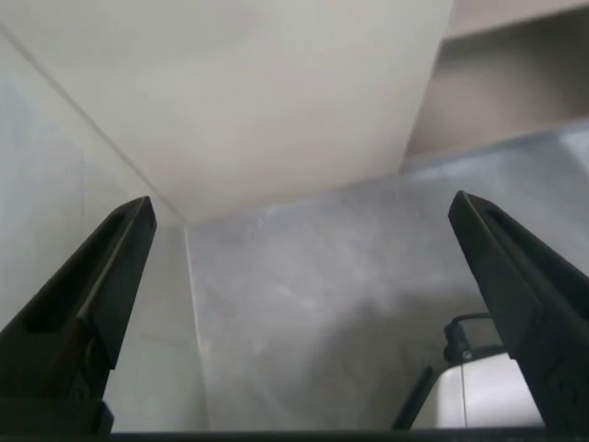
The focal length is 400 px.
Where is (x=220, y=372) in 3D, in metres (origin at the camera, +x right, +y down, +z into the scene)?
(-0.140, 0.284, 0.740)

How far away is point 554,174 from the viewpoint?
827mm

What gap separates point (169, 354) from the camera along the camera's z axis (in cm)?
60.5

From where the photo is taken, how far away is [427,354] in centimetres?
72.5

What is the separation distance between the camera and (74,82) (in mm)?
373

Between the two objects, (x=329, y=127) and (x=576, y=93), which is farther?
(x=576, y=93)

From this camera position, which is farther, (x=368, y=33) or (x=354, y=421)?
(x=354, y=421)

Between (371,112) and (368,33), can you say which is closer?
(368,33)

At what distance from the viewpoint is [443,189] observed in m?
0.833

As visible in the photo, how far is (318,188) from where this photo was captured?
0.717 m

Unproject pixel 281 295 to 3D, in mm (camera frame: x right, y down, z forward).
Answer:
(-26, 145, 783)

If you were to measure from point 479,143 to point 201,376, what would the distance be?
653mm

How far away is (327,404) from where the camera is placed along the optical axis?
2.330 feet

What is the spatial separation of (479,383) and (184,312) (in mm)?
486

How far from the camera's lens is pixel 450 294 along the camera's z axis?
0.760m

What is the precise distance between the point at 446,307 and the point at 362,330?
0.526ft

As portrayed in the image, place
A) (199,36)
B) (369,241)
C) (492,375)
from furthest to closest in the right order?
(369,241), (492,375), (199,36)

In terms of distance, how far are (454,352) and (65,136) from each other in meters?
0.543

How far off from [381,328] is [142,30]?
619 millimetres

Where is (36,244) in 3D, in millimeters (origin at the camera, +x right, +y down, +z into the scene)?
(-226, 21, 337)

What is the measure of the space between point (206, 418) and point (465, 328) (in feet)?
1.544

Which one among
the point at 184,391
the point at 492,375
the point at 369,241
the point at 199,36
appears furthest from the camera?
the point at 369,241

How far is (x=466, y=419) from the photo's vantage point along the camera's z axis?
47.3 cm
